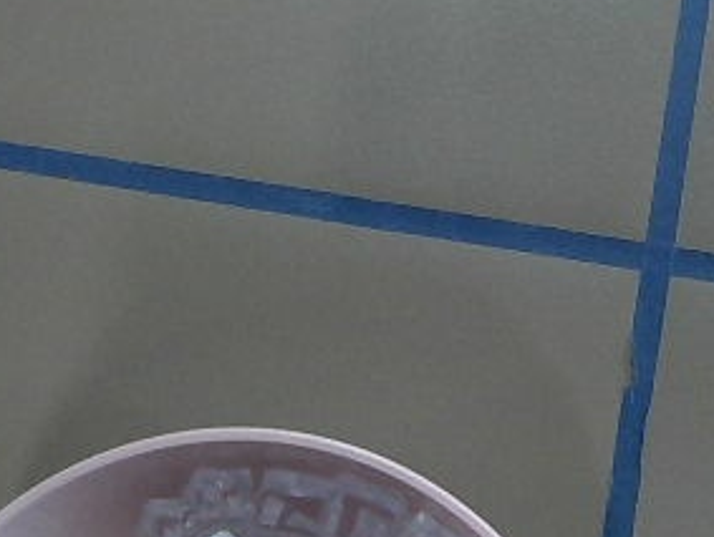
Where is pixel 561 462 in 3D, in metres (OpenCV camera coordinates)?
(0.070, 0.066, 0.397)

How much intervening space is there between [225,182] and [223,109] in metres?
0.027

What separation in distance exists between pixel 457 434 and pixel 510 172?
9.3cm

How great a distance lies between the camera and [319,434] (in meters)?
0.409

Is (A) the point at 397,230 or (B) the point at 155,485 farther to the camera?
(A) the point at 397,230

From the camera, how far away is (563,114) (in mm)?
406

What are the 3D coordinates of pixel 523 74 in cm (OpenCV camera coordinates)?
(5.9, -6.9, 40.9)

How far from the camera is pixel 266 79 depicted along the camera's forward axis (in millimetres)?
421

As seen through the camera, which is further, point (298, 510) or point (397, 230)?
point (397, 230)

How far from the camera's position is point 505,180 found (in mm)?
407

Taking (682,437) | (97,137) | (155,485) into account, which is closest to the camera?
(155,485)

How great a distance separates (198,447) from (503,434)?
0.121m

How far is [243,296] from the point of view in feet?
1.364

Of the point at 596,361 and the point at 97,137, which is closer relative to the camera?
the point at 596,361

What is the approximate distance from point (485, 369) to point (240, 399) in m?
0.086

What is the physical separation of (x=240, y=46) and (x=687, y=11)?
0.529 feet

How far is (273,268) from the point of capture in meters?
0.415

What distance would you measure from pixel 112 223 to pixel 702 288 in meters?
0.209

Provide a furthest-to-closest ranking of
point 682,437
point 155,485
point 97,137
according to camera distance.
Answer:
point 97,137 → point 682,437 → point 155,485

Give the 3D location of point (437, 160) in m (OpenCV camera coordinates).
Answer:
(0.029, -0.038, 0.411)

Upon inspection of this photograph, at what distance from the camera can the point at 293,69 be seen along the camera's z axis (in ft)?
1.379

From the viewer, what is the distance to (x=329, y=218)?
1.359 ft

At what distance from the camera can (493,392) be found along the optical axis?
0.402 meters
